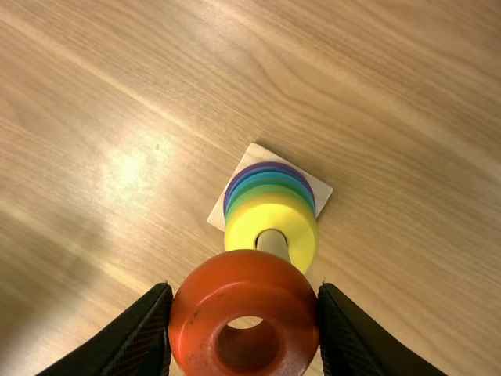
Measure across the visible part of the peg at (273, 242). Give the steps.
Actual size ≈ 1.6 cm
Endpoints: (258, 236), (288, 248)
Apparent size = √((288 - 258)² + (248 - 236)²) = 32 px
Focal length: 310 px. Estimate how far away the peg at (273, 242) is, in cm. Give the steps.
Depth = focal length × actual size / apparent size = 310 × 1.6 / 32 = 15.5 cm
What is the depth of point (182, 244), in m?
0.30
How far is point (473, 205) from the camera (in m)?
0.28
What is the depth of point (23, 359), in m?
0.33
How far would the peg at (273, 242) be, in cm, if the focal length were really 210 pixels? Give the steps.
Depth = focal length × actual size / apparent size = 210 × 1.6 / 32 = 10.5 cm
